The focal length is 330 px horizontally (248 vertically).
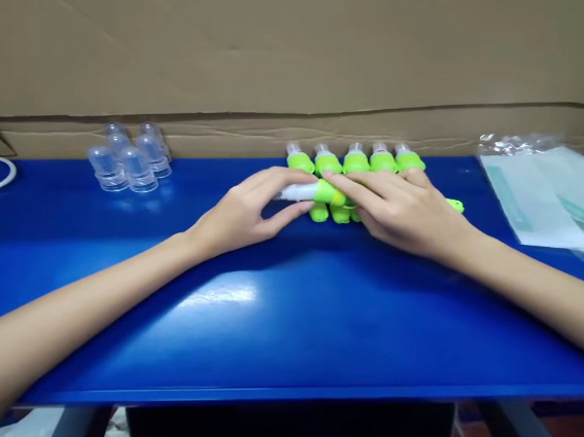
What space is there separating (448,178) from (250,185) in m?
0.400

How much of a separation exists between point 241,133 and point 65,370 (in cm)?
40.1

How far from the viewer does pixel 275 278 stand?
0.322m

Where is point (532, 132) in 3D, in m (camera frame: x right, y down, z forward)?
(0.335, -0.161, 0.505)

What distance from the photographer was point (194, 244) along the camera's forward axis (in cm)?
29.2

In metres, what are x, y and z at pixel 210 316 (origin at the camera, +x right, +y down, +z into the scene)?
(-0.073, 0.114, 0.280)

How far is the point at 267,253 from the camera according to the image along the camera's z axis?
0.348m

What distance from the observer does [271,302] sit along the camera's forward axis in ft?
0.976

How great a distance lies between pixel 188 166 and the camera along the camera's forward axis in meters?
0.477

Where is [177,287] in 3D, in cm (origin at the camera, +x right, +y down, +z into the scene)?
(-11.1, 8.7, 30.1)

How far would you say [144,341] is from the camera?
0.839 feet

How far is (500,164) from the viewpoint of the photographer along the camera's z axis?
1.614ft

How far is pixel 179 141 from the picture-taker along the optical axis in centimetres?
46.1

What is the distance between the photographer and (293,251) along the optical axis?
0.352 m

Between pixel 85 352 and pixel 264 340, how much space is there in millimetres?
143
